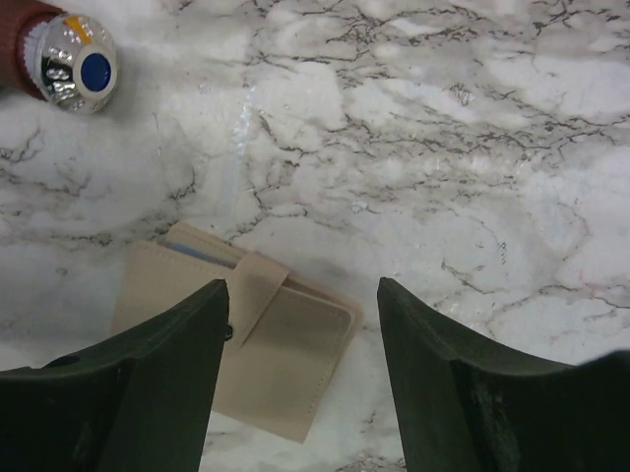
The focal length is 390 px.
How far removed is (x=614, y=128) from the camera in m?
0.174

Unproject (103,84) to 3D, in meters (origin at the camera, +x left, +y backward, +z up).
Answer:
(0.090, -0.160, 0.065)

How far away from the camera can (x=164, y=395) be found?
8.8 cm

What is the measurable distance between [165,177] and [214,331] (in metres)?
0.091

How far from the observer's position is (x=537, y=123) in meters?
0.175

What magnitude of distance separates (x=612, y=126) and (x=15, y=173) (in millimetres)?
284

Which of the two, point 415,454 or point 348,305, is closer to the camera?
point 415,454

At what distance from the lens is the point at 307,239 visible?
7.39 inches

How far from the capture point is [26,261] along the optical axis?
7.68 inches

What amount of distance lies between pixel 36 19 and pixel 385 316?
16.9 centimetres

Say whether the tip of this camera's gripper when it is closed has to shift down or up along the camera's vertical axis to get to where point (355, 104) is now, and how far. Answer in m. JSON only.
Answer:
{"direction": "up", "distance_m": 0.081}

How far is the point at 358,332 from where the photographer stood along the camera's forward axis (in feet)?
0.639

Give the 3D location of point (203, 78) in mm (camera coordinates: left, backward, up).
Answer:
(53, -177, 74)

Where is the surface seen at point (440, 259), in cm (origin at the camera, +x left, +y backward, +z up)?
(-5.9, -18.7, -1.0)

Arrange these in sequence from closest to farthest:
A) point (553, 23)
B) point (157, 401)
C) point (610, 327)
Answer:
point (157, 401) < point (553, 23) < point (610, 327)

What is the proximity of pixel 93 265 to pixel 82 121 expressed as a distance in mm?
70

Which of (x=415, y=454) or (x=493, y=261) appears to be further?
(x=493, y=261)

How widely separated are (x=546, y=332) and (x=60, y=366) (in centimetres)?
20.3

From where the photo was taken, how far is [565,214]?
0.595ft

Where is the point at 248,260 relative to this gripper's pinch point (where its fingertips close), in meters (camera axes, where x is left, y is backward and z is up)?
(0.026, -0.028, 0.010)

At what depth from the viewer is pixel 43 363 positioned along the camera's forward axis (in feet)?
0.671

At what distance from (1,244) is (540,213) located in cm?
26.7

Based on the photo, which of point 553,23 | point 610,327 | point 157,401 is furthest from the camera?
point 610,327

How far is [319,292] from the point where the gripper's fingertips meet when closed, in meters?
0.044

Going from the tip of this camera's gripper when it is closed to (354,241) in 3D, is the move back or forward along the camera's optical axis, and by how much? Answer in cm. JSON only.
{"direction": "forward", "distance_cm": 3.8}

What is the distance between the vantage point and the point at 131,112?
0.181 meters
